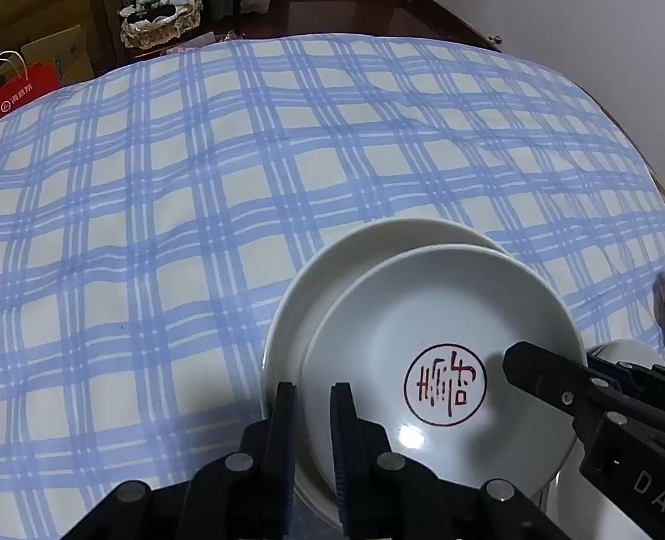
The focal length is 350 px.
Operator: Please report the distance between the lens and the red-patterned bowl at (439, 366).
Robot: Around 0.145m.
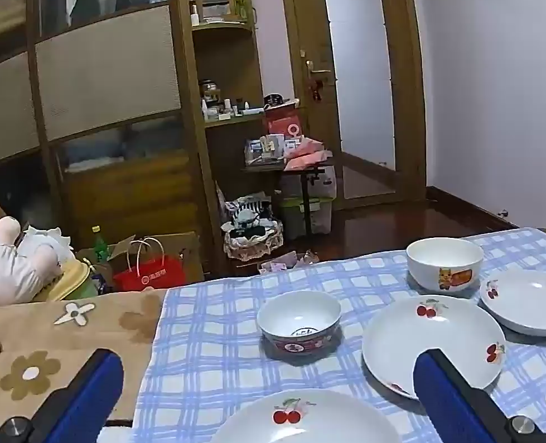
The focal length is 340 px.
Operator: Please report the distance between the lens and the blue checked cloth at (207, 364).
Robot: Around 0.412m.
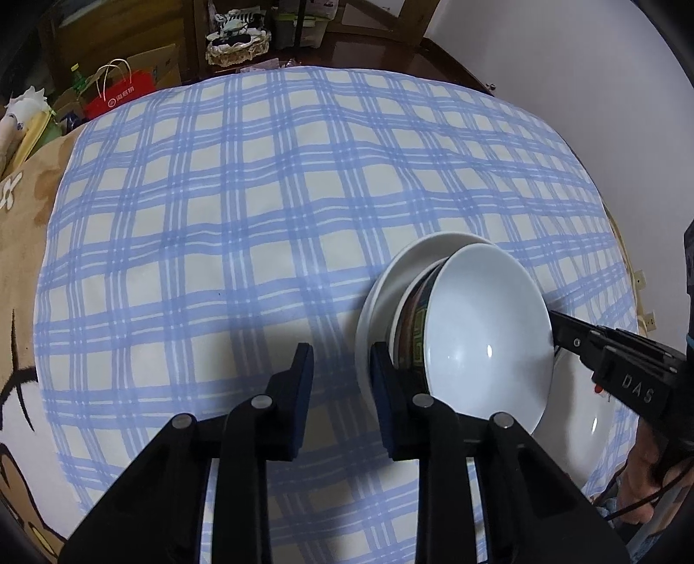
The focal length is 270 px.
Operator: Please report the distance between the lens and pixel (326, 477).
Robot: Around 0.140m.
